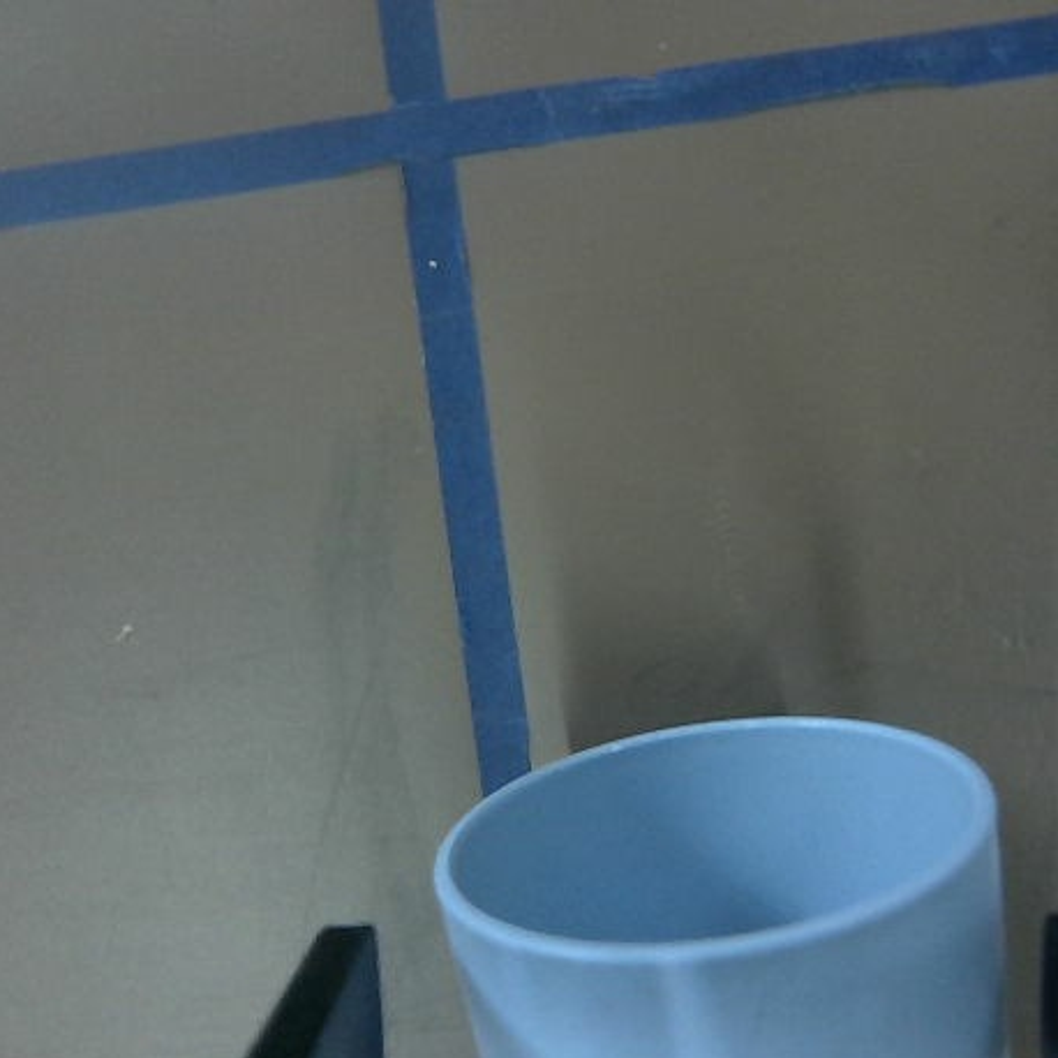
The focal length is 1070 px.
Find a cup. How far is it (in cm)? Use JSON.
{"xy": [728, 913], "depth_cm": 18.2}
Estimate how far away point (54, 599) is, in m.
0.20
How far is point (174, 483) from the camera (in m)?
0.19
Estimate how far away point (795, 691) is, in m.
0.19
